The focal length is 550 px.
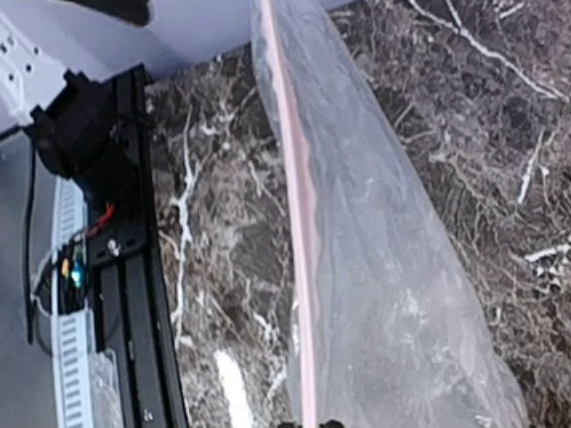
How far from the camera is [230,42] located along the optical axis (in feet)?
2.35

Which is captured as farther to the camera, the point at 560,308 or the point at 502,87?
the point at 502,87

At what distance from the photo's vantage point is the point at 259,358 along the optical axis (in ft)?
1.42

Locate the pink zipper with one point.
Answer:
(299, 183)

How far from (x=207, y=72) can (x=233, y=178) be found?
0.19 meters

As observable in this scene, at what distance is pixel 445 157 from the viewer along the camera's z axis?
487 mm

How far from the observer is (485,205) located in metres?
0.45

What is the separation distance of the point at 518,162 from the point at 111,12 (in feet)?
1.36

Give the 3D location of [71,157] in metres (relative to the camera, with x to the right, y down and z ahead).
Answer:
(-0.201, -0.050, 0.488)

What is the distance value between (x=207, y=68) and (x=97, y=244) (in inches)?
10.52

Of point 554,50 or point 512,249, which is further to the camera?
point 554,50

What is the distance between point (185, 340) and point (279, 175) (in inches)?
7.20

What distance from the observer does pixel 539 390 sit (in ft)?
1.15

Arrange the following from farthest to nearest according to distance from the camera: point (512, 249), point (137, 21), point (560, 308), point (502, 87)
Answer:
point (502, 87)
point (512, 249)
point (560, 308)
point (137, 21)

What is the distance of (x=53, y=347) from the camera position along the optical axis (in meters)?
0.50

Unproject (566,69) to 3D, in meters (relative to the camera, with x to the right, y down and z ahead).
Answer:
(0.290, -0.145, 0.500)

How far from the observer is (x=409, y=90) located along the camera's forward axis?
547mm

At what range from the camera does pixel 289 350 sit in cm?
42.9
